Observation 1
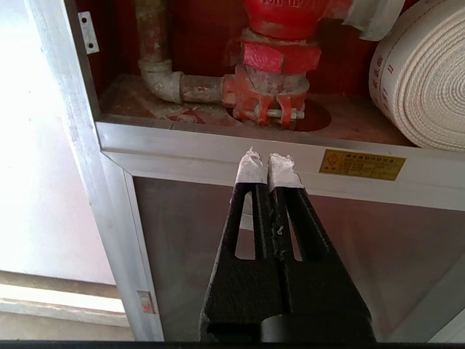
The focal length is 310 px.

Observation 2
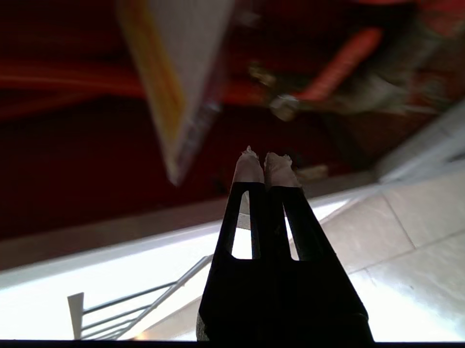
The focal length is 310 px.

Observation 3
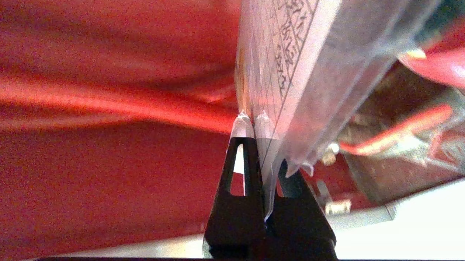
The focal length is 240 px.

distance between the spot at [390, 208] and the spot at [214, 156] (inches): 9.0
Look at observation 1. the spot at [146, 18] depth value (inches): 14.0
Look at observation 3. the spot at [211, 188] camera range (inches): 9.7
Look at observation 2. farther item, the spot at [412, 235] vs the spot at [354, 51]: spot at [412, 235]
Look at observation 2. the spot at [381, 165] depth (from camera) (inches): 13.5
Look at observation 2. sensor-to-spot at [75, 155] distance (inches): 10.1
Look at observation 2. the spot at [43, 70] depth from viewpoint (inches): 7.8
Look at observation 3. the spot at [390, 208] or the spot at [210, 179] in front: spot at [210, 179]
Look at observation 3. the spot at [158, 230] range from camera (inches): 8.1
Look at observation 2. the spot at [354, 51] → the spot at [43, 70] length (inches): 7.7
